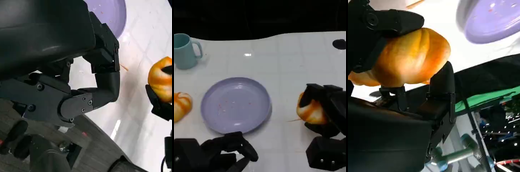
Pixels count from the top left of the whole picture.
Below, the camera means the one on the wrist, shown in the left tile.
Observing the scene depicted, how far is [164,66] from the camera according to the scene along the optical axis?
0.254 meters

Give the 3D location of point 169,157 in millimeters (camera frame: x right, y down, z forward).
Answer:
(129, 111, 206)

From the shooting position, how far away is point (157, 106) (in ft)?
0.899

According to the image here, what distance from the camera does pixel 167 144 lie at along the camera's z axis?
0.705 feet

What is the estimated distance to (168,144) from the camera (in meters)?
0.214

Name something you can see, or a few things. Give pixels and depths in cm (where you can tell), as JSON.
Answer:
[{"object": "gripped bread", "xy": [162, 84], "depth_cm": 25.2}, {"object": "plate", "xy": [114, 14]}]

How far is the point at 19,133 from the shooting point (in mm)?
846

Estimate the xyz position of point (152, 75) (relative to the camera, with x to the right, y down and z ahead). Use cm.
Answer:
(12.8, -2.1, 26.4)

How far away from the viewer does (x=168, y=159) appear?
0.679ft

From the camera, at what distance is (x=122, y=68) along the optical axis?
0.352 m

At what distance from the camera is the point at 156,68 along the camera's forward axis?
10.24 inches
